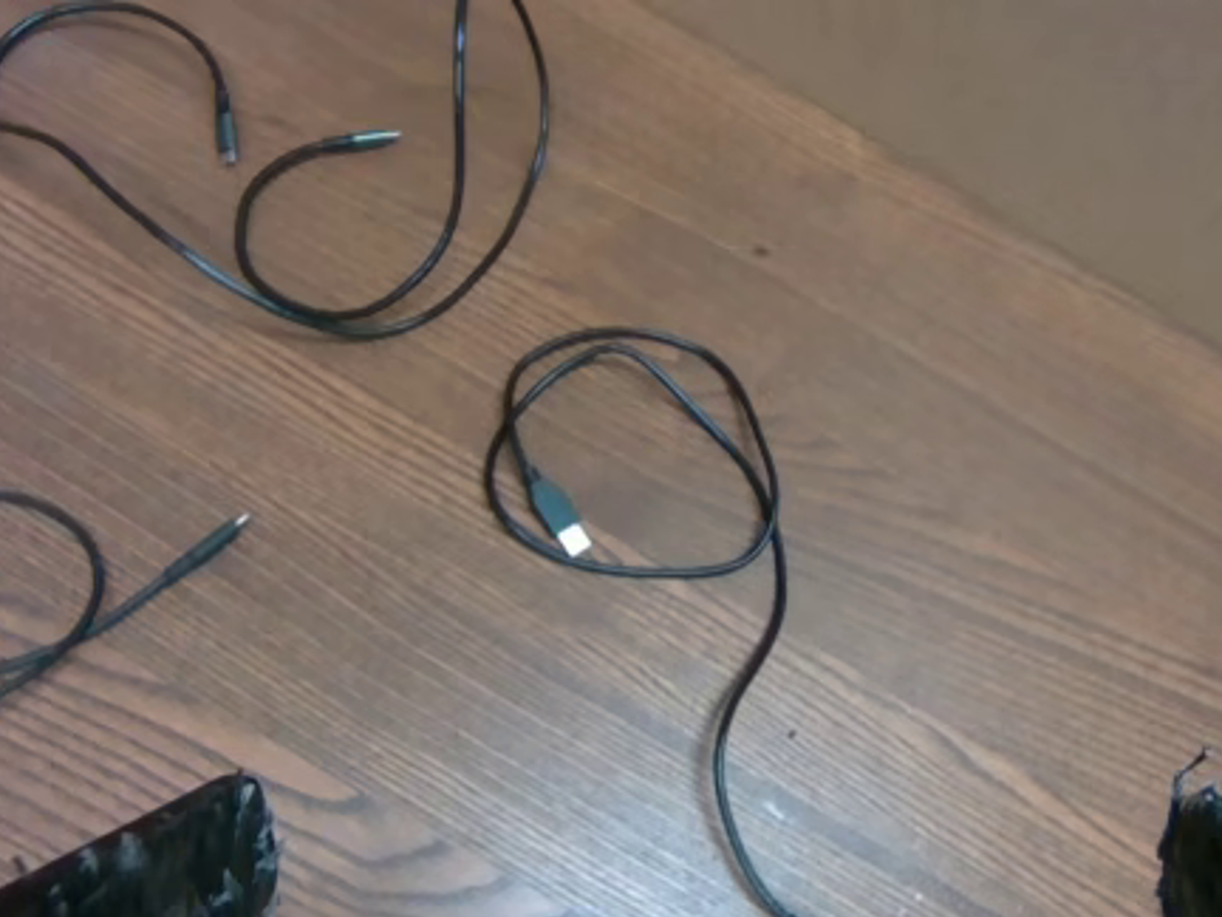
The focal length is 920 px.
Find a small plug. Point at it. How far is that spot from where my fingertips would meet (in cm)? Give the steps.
Where the fingertips would meet: pixel (723, 836), depth ≈ 9.5 cm
Small plug: pixel (550, 499), depth ≈ 45.7 cm
Forward = object depth − fingertip depth = 45.7 − 9.5 = 36.2 cm
Right of the fingertips ≈ -8.9 cm
Down from the fingertips ≈ -4.0 cm
Straight-line distance = √(forward² + right² + down²) = √(36.2² + (-8.9)² + (-4.0)²) = 37.5 cm
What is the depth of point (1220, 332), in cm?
66.0
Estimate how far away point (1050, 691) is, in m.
0.499
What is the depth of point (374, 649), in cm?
40.9
